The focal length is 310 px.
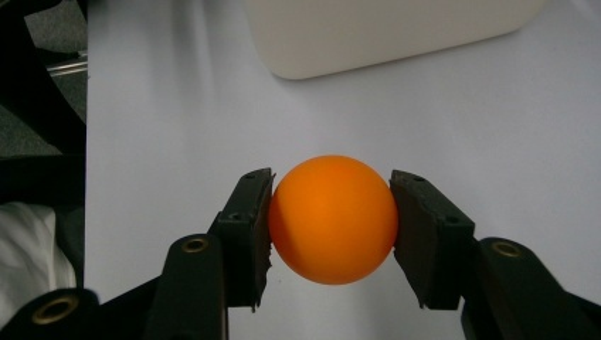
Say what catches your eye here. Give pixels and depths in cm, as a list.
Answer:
- orange ball [332,220]: 7.4 cm

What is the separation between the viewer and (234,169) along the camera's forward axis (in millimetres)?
237

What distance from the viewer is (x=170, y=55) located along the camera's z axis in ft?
0.92

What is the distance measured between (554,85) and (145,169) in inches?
13.37

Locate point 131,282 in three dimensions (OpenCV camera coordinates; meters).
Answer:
(-0.116, 0.078, 0.210)

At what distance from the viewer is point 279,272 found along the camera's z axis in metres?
0.21

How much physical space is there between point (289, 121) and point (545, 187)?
195 mm

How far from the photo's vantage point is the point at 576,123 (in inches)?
9.43

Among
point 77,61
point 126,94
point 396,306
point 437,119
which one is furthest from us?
point 77,61

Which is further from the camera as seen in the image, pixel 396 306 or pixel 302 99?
pixel 302 99

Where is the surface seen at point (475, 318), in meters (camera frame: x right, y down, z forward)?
(0.037, 0.032, 0.065)

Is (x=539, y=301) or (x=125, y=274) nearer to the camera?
(x=539, y=301)

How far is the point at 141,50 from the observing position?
28.4 centimetres

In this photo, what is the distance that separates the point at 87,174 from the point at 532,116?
14.00 inches

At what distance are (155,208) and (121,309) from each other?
0.601ft

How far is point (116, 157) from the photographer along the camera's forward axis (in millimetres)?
245

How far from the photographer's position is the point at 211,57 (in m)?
0.28

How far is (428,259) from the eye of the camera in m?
0.07
